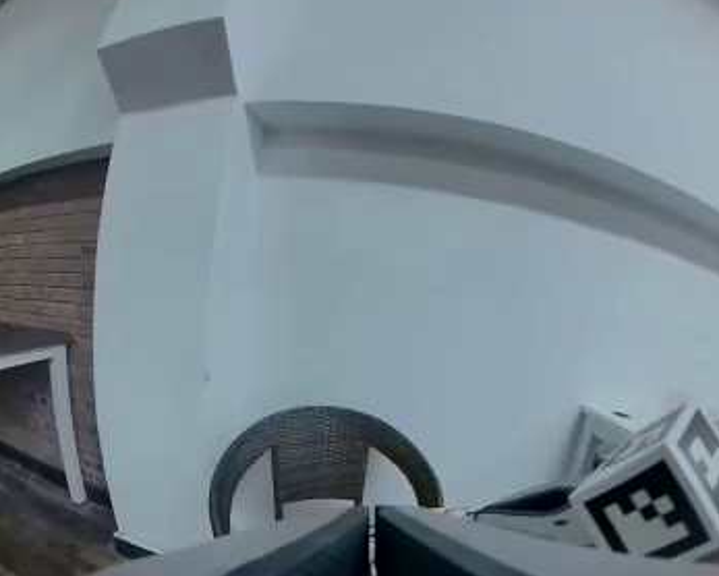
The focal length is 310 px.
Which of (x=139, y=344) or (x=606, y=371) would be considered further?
(x=606, y=371)

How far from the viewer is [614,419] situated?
711 millimetres

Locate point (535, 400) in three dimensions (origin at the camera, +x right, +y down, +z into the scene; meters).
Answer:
(0.557, 0.340, 0.856)

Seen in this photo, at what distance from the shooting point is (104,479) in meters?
0.945

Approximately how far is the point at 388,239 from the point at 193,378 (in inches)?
25.72

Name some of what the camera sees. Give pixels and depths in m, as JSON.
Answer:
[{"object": "chair", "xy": [320, 454], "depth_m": 0.773}]

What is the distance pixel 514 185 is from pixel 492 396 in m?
0.649

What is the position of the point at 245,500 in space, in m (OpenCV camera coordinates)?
(-0.360, 0.641, 0.789)

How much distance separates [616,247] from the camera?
868 mm

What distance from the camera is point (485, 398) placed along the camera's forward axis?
2.839ft

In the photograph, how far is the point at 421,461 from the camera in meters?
0.727

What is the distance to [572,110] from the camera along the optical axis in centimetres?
73.5

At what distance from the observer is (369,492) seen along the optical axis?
82.3 cm

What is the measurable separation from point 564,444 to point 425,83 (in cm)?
116.5

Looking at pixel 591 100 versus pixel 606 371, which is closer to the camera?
pixel 591 100

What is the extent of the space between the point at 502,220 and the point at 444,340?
0.399 m

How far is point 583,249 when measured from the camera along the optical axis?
87.4 centimetres
